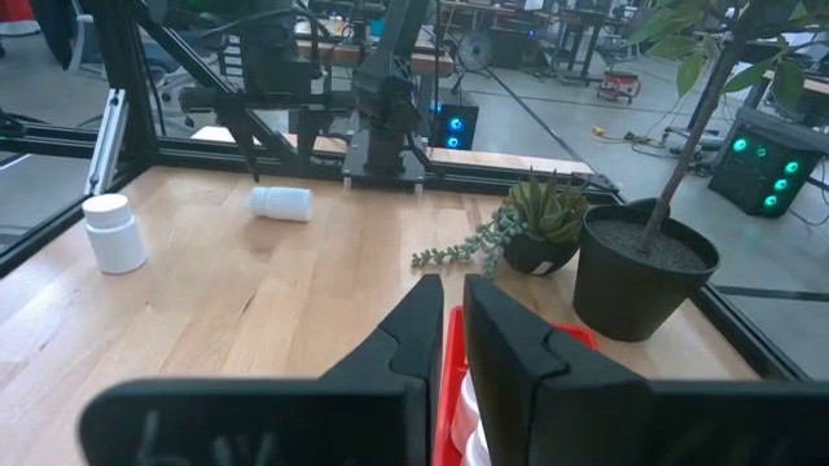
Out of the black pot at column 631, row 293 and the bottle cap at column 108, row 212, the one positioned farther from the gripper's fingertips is the bottle cap.
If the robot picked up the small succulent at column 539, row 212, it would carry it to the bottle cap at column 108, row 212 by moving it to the left in the frame.
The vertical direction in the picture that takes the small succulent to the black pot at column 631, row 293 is down.
